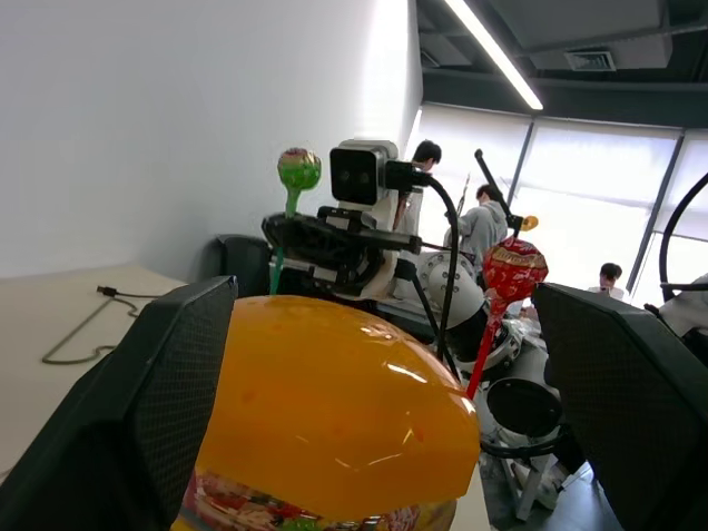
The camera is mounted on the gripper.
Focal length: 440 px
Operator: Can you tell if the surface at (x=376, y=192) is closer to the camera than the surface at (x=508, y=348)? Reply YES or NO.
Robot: YES
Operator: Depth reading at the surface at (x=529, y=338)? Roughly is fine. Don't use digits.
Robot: Forty-five centimetres
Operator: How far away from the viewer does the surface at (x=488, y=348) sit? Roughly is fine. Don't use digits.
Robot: Twenty-one centimetres
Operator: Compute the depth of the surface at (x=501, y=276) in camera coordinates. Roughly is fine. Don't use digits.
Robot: Nineteen centimetres
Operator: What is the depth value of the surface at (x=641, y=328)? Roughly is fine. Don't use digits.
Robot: Seven centimetres
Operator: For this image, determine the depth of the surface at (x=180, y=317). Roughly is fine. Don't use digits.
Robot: Seven centimetres
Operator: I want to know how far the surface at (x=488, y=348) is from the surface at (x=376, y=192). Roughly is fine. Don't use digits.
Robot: Fifteen centimetres
